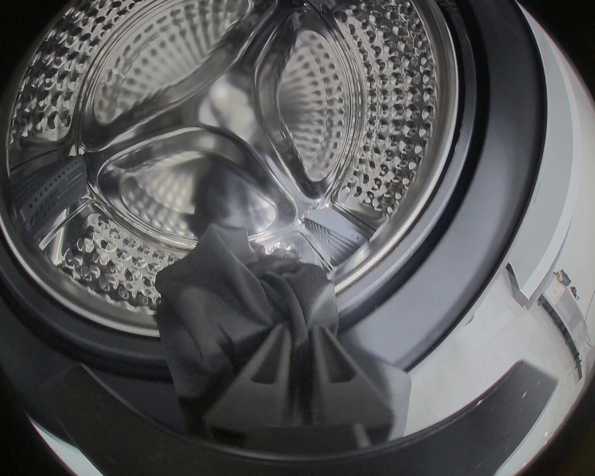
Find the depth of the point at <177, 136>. 17.1 cm
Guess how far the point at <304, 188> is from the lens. 31.9 cm
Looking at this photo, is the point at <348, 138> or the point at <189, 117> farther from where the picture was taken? The point at <348, 138>
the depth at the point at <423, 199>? 11.3 cm
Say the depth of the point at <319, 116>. 27.6 cm
